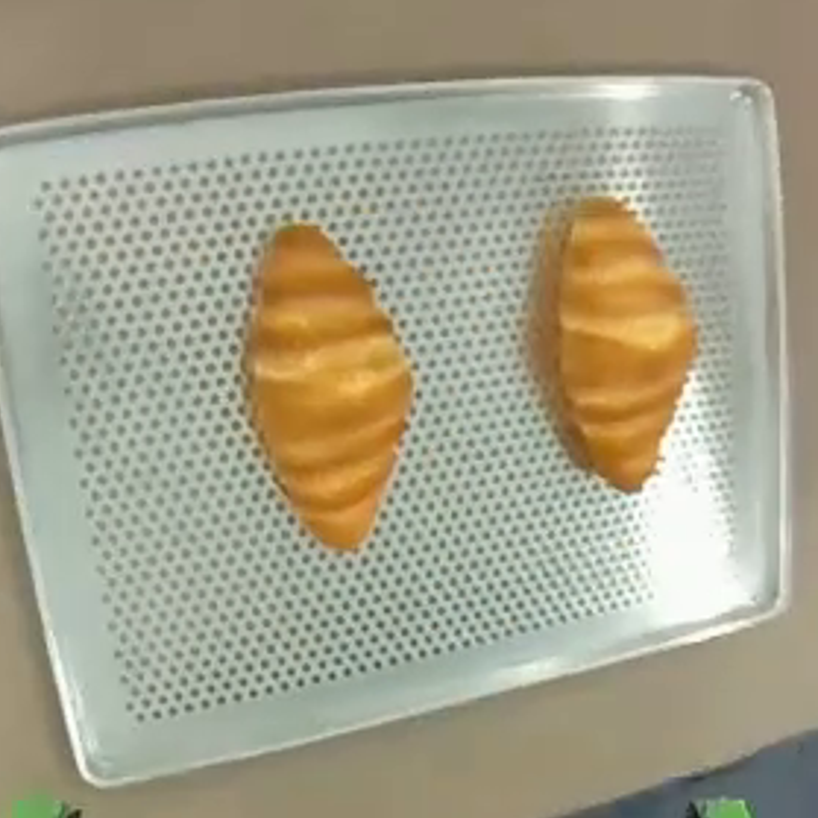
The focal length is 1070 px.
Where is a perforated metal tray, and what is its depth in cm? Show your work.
Position in the image: (209, 634)
Opposite edges: (361, 92), (448, 705)
Apparent span = sqrt((448 - 361)^2 + (705 - 92)^2) = 619 px
Physical span: about 30.6 cm
Distance from the camera = focal length * physical span / apparent span = 1070 * 30.6 / 619 = 52.9 cm
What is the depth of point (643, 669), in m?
0.59
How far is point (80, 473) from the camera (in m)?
0.47
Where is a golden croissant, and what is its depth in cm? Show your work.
Position in the image: (332, 385)
Opposite edges: (329, 238), (329, 543)
Apparent span = 543 - 238 = 305 px
Physical span: about 13.7 cm
Distance from the camera = focal length * physical span / apparent span = 1070 * 13.7 / 305 = 48.1 cm
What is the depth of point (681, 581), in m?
0.59
